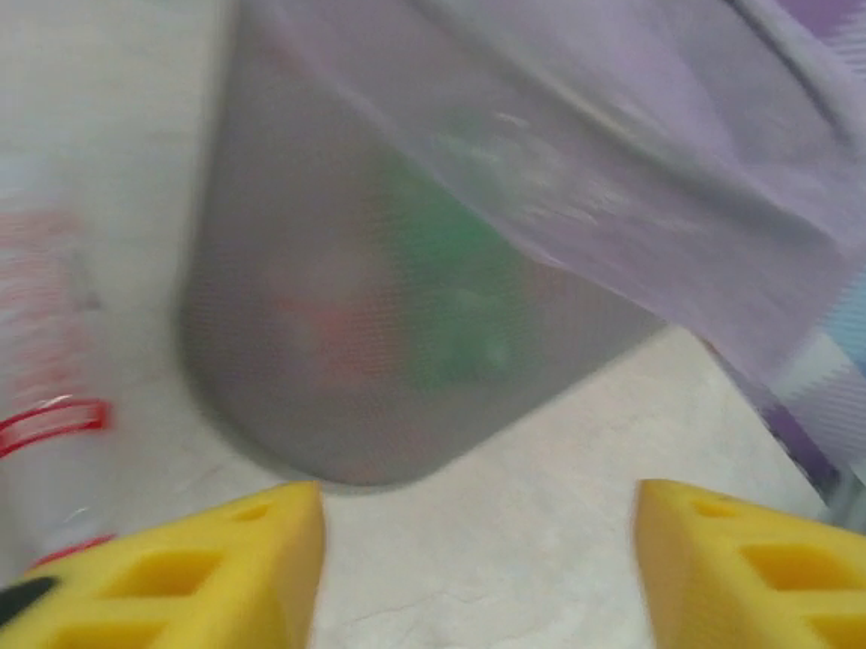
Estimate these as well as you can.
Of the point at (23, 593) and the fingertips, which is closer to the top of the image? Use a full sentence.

The fingertips are nearer the top of the image than the point at (23, 593).

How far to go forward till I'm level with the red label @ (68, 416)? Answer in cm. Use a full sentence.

The forward offset of the red label @ (68, 416) from the gripper's fingertips along the gripper's pointing direction is 13.4 centimeters.

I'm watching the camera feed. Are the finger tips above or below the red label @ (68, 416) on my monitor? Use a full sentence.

In the image, the finger tips are below the red label @ (68, 416).

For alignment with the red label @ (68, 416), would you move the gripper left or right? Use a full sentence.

Relative to my fingers, the red label @ (68, 416) is on my left.

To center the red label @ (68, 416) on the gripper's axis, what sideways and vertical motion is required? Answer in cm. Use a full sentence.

The sideways and vertical offset from the gripper's axis to the red label @ (68, 416) is 17.4 centimeters to the left and 8.6 centimeters down.

